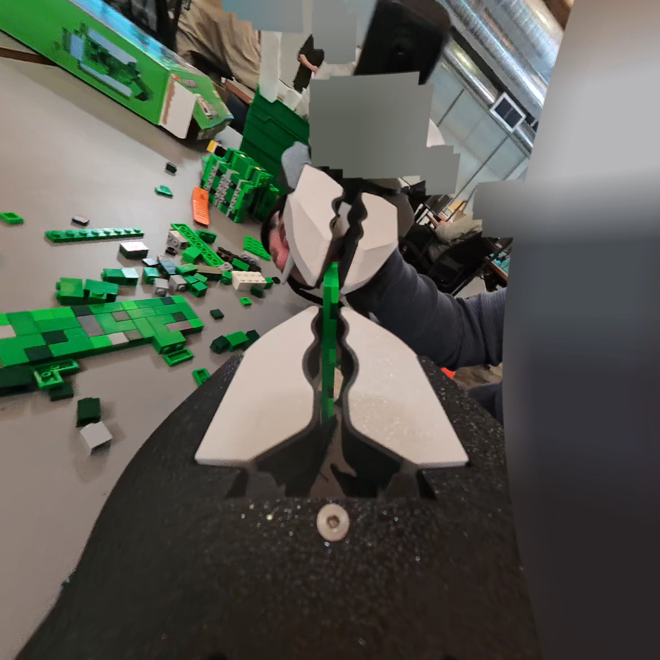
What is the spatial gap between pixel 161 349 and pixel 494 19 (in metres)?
5.82

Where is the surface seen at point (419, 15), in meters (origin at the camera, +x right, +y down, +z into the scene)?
(0.047, -0.164, 0.145)

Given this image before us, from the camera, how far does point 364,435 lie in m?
0.07

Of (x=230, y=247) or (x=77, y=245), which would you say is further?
(x=230, y=247)

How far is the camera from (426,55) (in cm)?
15.7

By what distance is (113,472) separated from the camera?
12.2cm

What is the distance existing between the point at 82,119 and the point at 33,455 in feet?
1.28

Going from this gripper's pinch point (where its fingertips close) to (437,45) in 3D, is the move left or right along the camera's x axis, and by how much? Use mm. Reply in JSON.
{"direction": "right", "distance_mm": 59}

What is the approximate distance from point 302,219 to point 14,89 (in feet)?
1.28

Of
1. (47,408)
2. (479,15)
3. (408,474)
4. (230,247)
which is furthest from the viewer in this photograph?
(479,15)

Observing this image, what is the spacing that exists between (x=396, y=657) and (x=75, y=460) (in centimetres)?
14.3

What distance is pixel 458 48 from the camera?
4518 millimetres

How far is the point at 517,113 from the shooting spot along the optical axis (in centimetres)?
483.0

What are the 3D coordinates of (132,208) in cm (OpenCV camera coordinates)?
(-18.4, -11.3, 25.8)

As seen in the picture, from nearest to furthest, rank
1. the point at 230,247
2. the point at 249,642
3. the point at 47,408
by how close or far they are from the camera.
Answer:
the point at 249,642, the point at 47,408, the point at 230,247

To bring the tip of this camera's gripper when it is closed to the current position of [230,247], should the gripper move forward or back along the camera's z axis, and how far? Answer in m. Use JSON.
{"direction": "forward", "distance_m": 0.164}

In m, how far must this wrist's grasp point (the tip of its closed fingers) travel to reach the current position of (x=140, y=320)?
0.12

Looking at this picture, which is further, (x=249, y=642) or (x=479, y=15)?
(x=479, y=15)

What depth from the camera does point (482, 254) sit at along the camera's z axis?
2.38 m

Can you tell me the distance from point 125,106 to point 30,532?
0.55m

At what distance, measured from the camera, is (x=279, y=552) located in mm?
46

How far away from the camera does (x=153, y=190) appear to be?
0.981 ft

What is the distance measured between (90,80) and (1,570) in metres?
0.56

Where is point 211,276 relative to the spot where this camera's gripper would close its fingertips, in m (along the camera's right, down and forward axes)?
(-0.106, -0.038, 0.103)

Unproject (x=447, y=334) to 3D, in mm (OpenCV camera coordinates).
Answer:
(152, 6, 358)

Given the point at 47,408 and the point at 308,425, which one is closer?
the point at 308,425

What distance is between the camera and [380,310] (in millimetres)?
338
